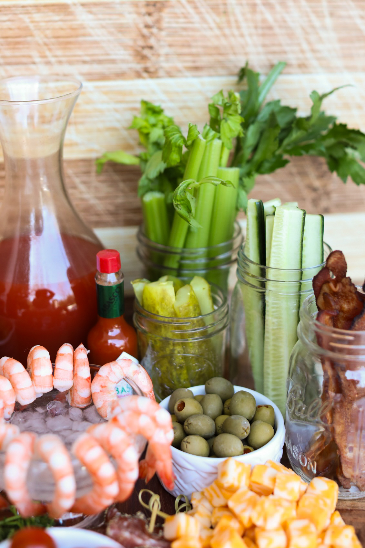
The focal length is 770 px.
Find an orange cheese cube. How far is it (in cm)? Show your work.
Pixel: (272, 512)
Edge pixels: (251, 517), (294, 508)
Apparent size = sqrt((294 - 251)^2 + (517 - 508)^2) = 44 px
True size ≈ 2.9 cm
Distance = focal length * true size / apparent size = 770 * 2.9 / 44 = 50.8 cm
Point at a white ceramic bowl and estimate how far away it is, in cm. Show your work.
Pixel: (208, 466)
Edge pixels: (165, 488), (283, 419)
Apparent size = sqrt((283 - 165)^2 + (488 - 419)^2) = 137 px
True size ≈ 10.1 cm
Distance = focal length * true size / apparent size = 770 * 10.1 / 137 = 56.8 cm
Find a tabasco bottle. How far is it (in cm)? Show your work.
Pixel: (110, 313)
Edge pixels: (109, 249), (111, 361)
Apparent size = sqrt((111 - 109)^2 + (361 - 249)^2) = 112 px
True size ≈ 9.5 cm
Distance = focal length * true size / apparent size = 770 * 9.5 / 112 = 65.3 cm
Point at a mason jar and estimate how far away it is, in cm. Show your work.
Pixel: (265, 324)
Edge pixels: (257, 390), (273, 268)
Apparent size = sqrt((273 - 257)^2 + (390 - 268)^2) = 123 px
True size ≈ 10.4 cm
Distance = focal length * true size / apparent size = 770 * 10.4 / 123 = 65.1 cm
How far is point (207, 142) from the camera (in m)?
0.67
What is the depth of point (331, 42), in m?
0.77
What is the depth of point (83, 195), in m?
0.80
